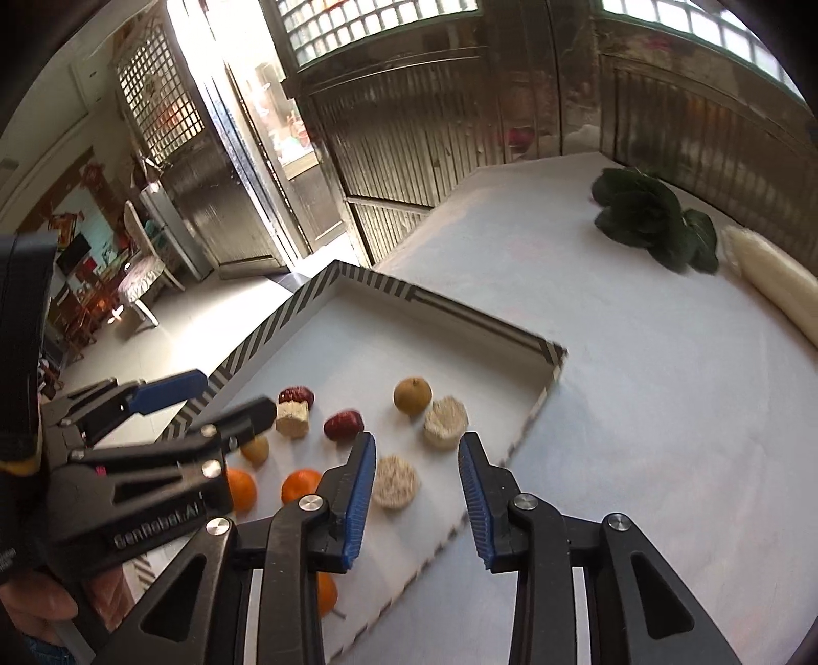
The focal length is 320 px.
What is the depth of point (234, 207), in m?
1.495
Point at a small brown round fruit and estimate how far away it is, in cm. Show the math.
Location: (413, 393)
Edges: (401, 412), (422, 378)
Span in the image = sqrt((422 - 401)^2 + (412 - 378)^2) = 40 px
Physical span ≈ 2.6 cm
Depth = focal length * physical span / span in the image = 320 * 2.6 / 40 = 20.8 cm
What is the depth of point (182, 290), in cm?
222.1
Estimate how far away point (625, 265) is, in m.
0.254
